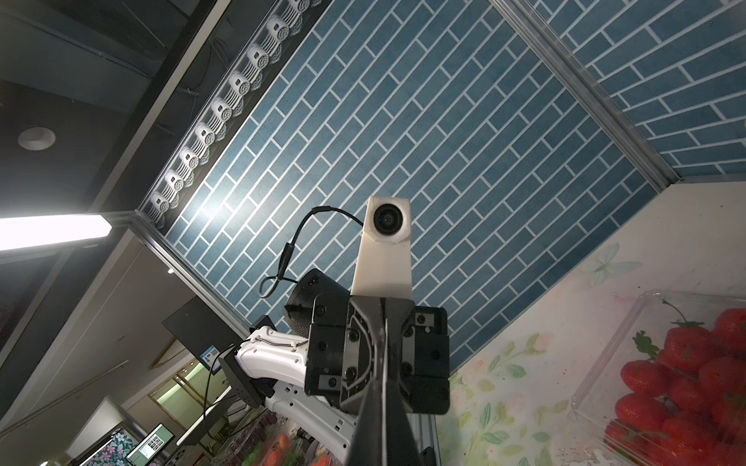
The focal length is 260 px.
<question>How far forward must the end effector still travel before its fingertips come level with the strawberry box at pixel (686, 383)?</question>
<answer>~12.6 cm</answer>
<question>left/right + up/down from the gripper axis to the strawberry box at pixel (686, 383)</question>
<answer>Right 32.8 cm / down 16.2 cm</answer>
